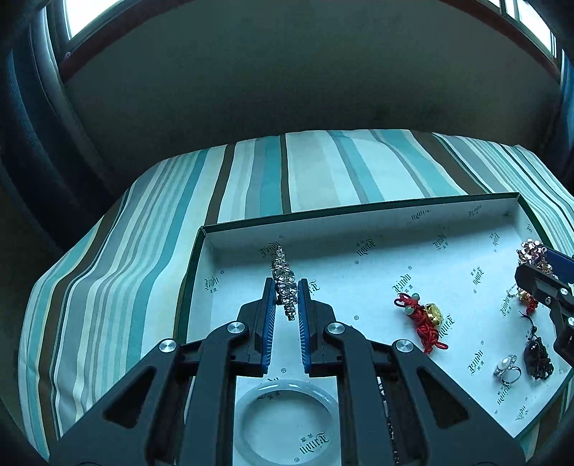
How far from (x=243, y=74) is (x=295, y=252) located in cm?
46.5

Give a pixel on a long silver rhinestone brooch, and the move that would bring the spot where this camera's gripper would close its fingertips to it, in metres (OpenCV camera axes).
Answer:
(283, 278), offset (-0.002, -0.009, -0.009)

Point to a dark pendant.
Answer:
[538,358]

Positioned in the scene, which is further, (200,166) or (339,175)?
(200,166)

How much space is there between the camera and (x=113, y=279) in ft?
0.596

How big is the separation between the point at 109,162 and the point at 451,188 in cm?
86.7

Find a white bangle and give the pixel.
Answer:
(287, 423)

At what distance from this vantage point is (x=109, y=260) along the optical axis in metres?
0.221

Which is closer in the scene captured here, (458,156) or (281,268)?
(281,268)

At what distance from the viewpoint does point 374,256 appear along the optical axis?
16.2 centimetres

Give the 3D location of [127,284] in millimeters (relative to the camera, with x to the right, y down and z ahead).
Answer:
(-161, 52, 174)

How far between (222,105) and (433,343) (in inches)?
23.24

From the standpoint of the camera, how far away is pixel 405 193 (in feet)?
0.661

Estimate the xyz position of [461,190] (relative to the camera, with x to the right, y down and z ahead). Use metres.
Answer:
(0.215, -0.052, 0.206)

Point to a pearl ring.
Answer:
[508,367]

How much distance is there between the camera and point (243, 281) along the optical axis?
16.3 centimetres

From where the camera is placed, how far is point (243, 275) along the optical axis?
0.547 ft

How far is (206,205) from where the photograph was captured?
0.251 meters

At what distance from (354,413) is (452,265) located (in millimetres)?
160

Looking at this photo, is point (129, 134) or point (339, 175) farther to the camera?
point (129, 134)

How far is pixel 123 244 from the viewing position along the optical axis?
0.233 meters

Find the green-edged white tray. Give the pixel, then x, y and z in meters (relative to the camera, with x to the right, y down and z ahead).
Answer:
(359, 212), at (0.052, -0.015, 0.153)
